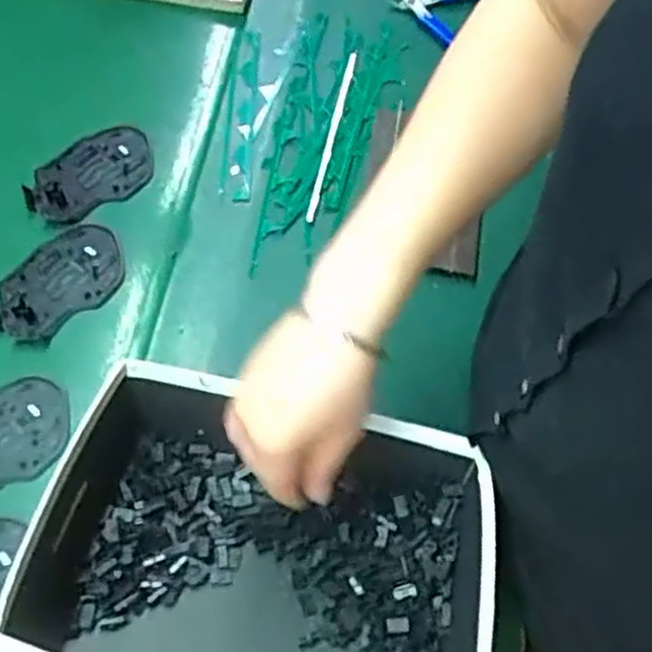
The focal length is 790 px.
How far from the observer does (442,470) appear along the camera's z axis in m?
0.521

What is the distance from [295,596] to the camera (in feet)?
1.641

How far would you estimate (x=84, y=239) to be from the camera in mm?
628

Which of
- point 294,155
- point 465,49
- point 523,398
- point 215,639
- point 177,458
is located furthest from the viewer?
point 294,155

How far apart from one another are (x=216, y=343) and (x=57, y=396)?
0.125 metres

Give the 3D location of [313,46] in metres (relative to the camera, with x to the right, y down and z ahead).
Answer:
(-0.012, -0.268, 0.751)

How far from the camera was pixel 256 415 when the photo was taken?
420 mm

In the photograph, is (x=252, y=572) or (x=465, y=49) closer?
(x=465, y=49)

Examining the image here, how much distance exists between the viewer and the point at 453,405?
603mm

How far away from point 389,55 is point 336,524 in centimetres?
44.1

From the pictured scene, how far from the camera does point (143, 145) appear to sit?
0.674m

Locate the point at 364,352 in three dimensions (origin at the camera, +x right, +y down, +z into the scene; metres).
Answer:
(0.020, 0.014, 0.406)

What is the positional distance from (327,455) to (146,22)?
0.581 metres

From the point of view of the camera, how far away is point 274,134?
68.3 cm

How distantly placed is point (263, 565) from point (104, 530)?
0.104 m

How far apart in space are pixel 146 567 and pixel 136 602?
22mm

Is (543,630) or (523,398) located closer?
(523,398)

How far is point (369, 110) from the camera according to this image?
703 mm

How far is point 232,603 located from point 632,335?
32.9 centimetres

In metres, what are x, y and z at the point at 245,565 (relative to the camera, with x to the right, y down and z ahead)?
(-0.052, 0.154, 0.504)

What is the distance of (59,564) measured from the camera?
46.3cm

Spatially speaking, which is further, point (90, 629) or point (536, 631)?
point (536, 631)

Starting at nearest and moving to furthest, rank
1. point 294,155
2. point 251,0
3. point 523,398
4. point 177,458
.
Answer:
point 523,398 < point 177,458 < point 294,155 < point 251,0
